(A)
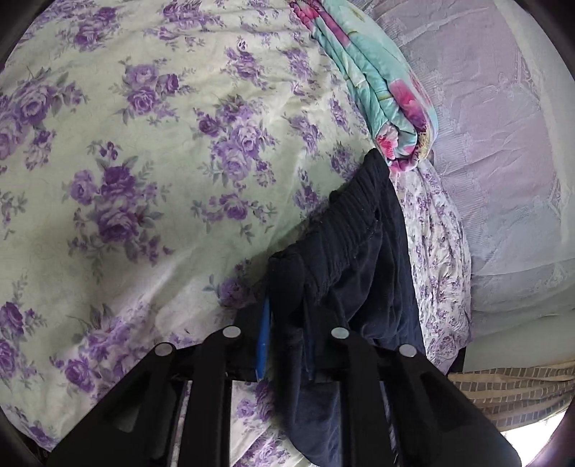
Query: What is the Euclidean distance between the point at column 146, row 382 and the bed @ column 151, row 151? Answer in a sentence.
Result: The distance from the point at column 146, row 382 to the bed @ column 151, row 151 is 11.1 centimeters.
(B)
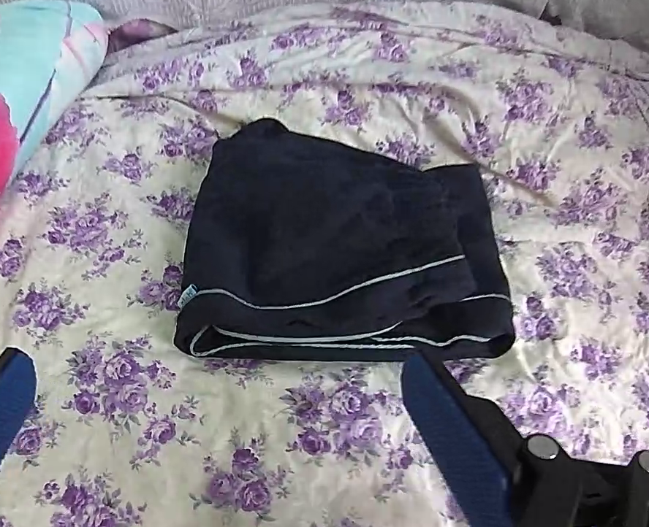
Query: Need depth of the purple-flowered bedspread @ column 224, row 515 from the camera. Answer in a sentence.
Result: Measured from the camera, the purple-flowered bedspread @ column 224, row 515 is 24.0 centimeters away.
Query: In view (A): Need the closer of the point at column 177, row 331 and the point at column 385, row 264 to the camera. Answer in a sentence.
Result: In the comparison between the point at column 177, row 331 and the point at column 385, row 264, the closer to the camera is the point at column 177, row 331.
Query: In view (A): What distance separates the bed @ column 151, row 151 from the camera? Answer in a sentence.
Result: The bed @ column 151, row 151 sits 10.0 centimeters from the camera.
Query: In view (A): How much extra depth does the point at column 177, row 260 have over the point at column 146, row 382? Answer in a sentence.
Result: The camera's distance to the point at column 177, row 260 is greater than its distance to the point at column 146, row 382 by 5.5 centimeters.
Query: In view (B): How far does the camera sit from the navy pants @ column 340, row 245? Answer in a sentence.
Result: The navy pants @ column 340, row 245 lie at roughly 35.0 centimeters from the camera.
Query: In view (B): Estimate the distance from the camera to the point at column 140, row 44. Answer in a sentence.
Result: The distance between the camera and the point at column 140, row 44 comes out to 53.0 centimeters.
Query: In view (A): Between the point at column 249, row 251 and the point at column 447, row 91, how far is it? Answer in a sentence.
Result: distance from the point at column 447, row 91 to the point at column 249, row 251 is roughly 78.6 centimeters
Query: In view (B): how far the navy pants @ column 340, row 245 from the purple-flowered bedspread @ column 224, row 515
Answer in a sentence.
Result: The 3D distance between the navy pants @ column 340, row 245 and the purple-flowered bedspread @ column 224, row 515 comes to 21.3 centimeters.
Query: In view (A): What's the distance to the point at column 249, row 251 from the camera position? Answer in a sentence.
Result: The distance between the camera and the point at column 249, row 251 comes out to 14.1 centimeters.
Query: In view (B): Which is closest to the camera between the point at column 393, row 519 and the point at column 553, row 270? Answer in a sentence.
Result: Of the point at column 393, row 519 and the point at column 553, row 270, nearest the camera position is the point at column 393, row 519.
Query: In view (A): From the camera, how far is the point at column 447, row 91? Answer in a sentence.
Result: The image puts the point at column 447, row 91 at a depth of 44.5 centimeters.
